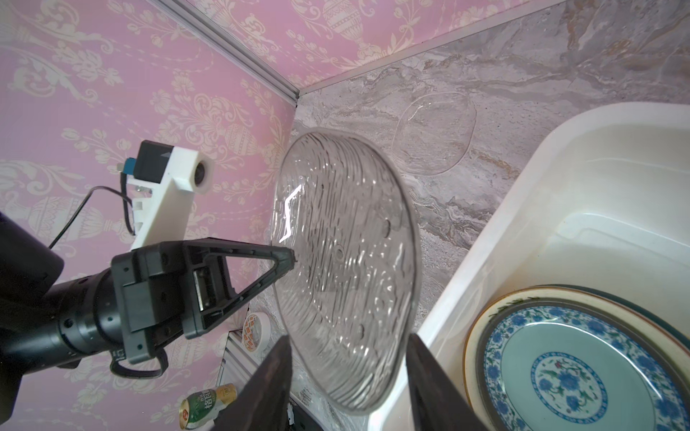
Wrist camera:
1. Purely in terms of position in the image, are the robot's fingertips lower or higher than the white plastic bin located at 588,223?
lower
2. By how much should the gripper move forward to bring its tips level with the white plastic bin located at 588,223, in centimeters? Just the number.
18.9
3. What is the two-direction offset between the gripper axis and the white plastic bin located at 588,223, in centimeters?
right: 28.5 and down: 5.2
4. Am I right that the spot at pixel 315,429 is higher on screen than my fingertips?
no
